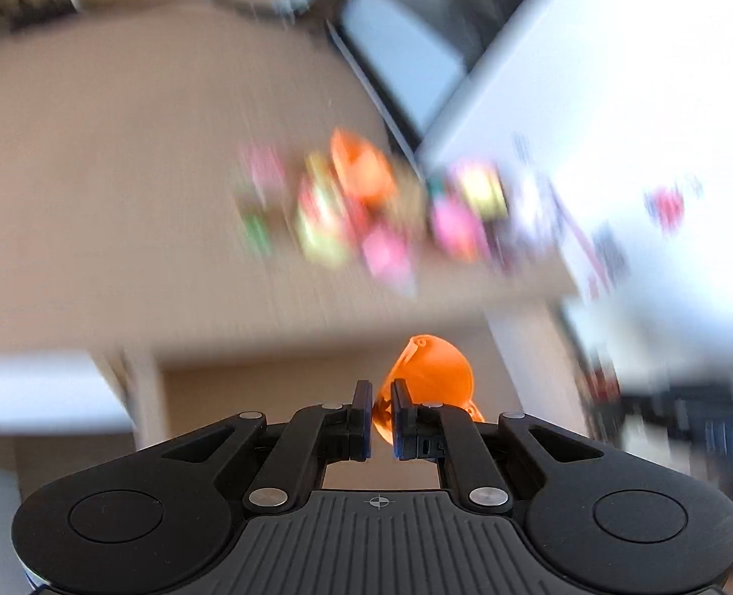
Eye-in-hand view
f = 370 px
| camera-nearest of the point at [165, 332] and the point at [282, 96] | the point at [165, 332] |
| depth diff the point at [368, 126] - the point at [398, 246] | 14.0 cm |
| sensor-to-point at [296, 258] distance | 27.2 cm |
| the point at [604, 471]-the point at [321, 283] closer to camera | the point at [604, 471] |
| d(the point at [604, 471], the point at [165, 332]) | 22.2 cm |
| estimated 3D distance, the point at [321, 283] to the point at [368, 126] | 25.0 cm |
